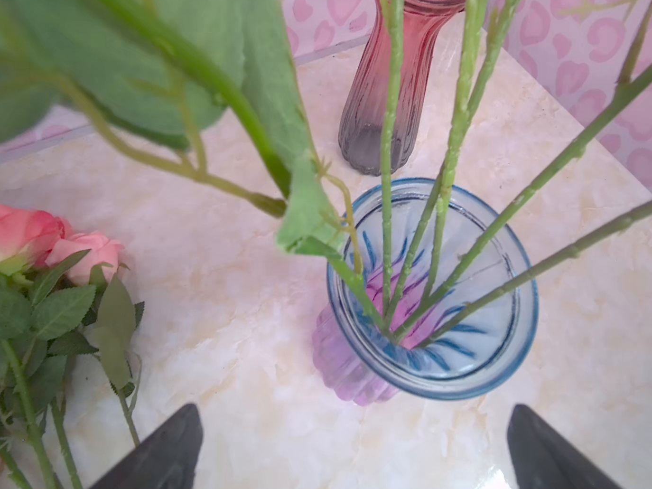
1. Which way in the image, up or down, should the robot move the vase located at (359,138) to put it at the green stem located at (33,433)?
down
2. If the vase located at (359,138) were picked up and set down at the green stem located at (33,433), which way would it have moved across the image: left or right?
left
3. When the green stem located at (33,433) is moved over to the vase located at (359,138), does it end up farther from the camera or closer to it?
farther
